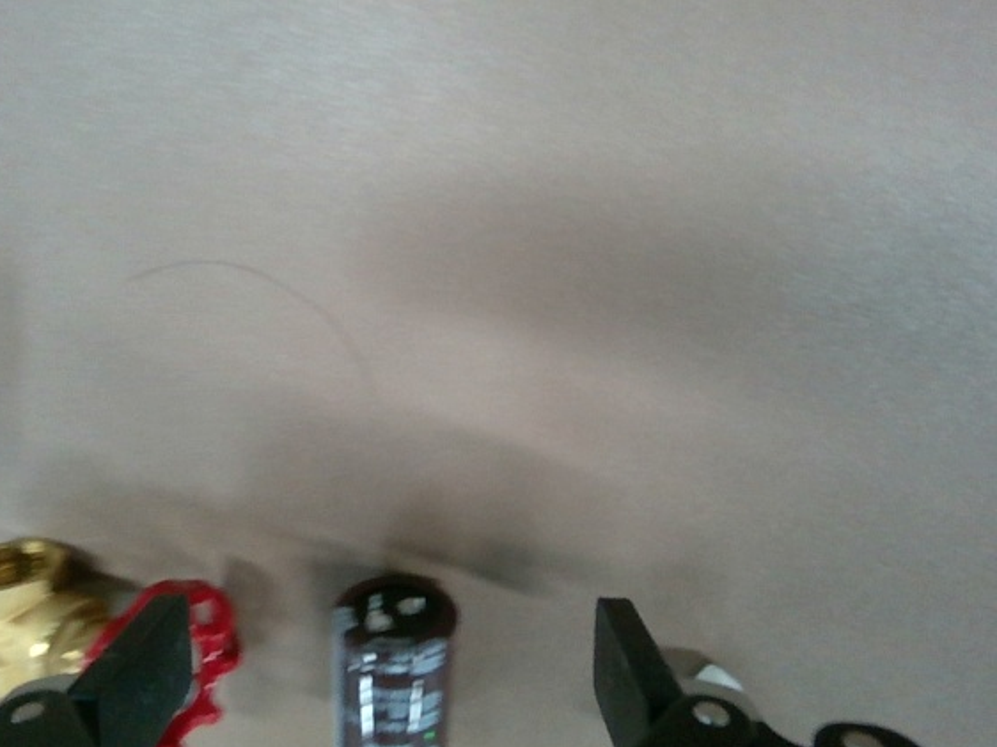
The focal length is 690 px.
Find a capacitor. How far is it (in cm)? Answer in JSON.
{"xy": [391, 692], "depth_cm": 15.4}
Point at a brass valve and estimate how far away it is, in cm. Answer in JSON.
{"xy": [23, 623], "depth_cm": 17.3}
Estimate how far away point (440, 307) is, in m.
0.155
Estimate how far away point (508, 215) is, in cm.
14.7
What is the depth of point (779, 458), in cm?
15.2
